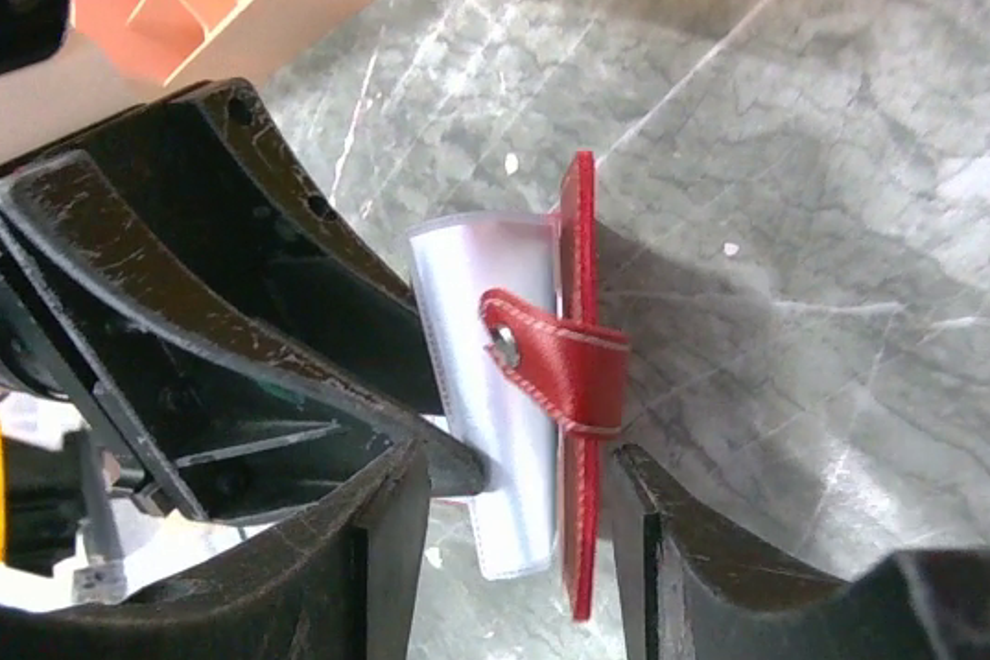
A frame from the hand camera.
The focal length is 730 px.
Operator: Work out how far the gripper fingertips are from the red card holder at column 566, row 362. (Unit: cm) Tell me briefly.
Robot: That's about 2.3 centimetres.
